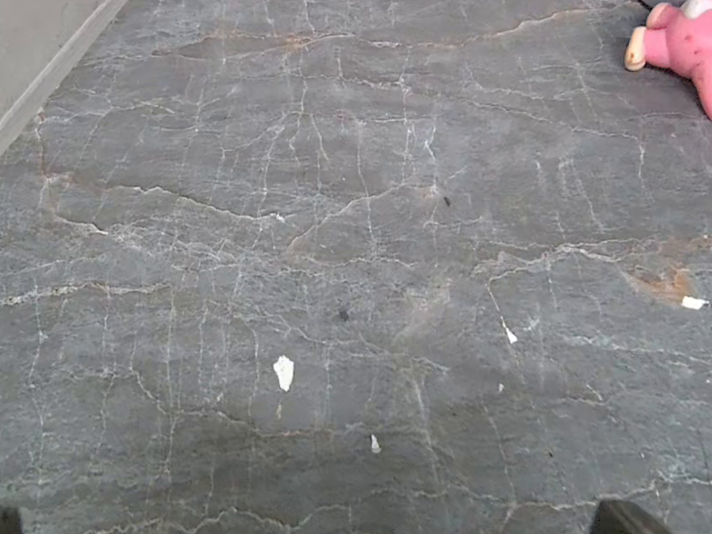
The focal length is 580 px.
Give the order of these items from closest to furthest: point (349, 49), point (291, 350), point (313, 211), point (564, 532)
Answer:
point (564, 532)
point (291, 350)
point (313, 211)
point (349, 49)

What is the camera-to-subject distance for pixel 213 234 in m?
0.211

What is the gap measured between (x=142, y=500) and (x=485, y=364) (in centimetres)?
10.6

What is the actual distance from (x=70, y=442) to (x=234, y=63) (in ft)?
0.566

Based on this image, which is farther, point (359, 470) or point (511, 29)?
point (511, 29)

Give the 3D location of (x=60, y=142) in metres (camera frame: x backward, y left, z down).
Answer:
(-0.243, 0.131, -0.052)

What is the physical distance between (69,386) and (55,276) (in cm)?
4.4

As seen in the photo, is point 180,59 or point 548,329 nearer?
point 548,329

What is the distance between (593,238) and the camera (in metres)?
0.209

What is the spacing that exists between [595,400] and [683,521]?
33 mm

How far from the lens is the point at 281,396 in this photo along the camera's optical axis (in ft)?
0.584

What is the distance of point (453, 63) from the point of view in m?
0.262

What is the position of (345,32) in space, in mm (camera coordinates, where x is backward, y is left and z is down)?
(-278, 6, -108)

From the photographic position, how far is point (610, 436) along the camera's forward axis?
17.2 centimetres

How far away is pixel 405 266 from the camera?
203 mm

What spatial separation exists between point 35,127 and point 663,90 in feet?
0.895

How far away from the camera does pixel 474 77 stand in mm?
256

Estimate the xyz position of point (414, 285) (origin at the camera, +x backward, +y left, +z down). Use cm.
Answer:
(-19.9, -1.9, 0.5)

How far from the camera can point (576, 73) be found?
0.838ft

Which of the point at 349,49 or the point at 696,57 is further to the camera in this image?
the point at 349,49

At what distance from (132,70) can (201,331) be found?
0.147 metres

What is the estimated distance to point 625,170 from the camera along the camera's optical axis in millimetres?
225

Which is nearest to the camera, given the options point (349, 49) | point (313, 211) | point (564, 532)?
point (564, 532)
